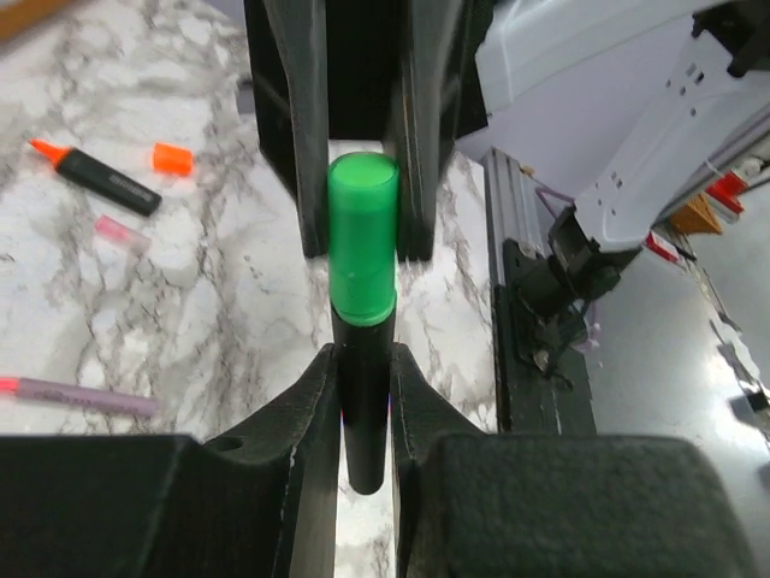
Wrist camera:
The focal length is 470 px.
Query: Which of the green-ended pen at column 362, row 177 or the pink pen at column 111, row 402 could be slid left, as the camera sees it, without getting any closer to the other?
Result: the pink pen
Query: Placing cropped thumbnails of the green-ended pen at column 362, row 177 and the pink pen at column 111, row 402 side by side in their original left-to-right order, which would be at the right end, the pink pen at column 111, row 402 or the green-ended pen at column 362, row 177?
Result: the green-ended pen
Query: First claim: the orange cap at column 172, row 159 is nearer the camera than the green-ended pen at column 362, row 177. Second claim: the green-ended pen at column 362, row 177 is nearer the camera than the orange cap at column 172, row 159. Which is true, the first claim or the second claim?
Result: the second claim
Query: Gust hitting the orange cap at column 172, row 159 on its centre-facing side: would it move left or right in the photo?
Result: left
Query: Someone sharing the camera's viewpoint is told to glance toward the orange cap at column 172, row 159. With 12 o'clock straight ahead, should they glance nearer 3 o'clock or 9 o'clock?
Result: 9 o'clock
